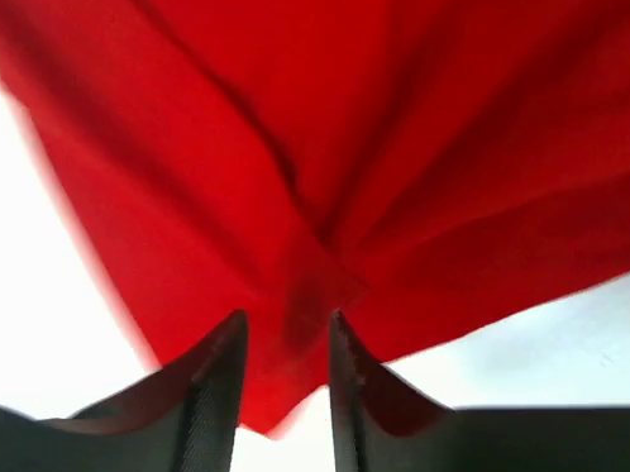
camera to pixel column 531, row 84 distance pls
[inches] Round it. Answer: It's about 7 in away.
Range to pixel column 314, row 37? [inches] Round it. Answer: Depth: 7 in.
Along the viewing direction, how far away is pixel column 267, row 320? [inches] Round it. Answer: It's 8 in away.
